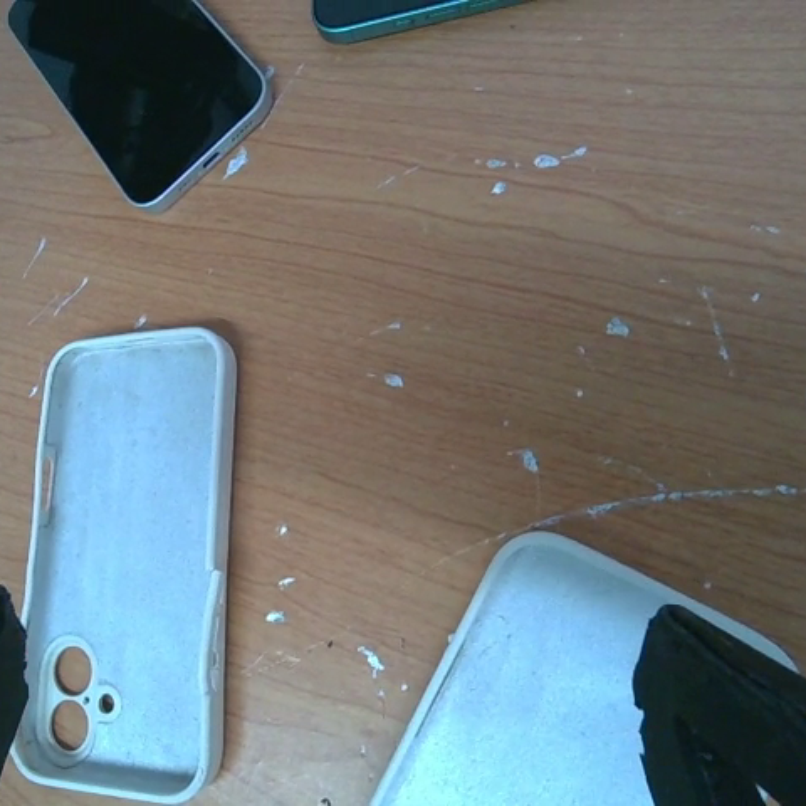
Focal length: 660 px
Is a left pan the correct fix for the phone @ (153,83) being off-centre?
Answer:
yes
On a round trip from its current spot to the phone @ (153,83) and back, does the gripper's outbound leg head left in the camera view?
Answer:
yes
